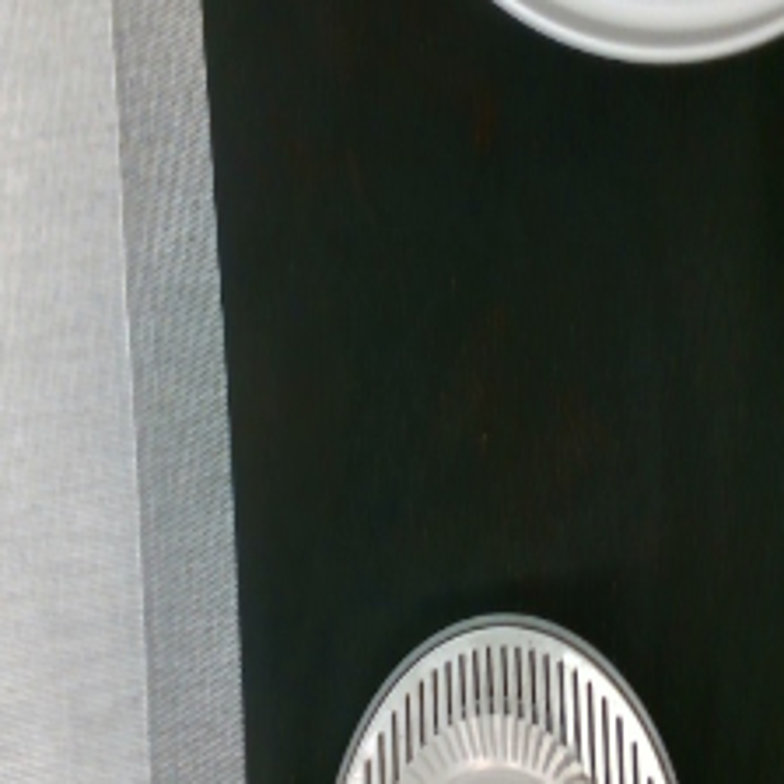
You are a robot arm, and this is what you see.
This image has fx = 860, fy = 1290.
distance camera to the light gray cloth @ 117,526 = 38 cm
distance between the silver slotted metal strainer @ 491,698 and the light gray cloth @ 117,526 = 17 cm
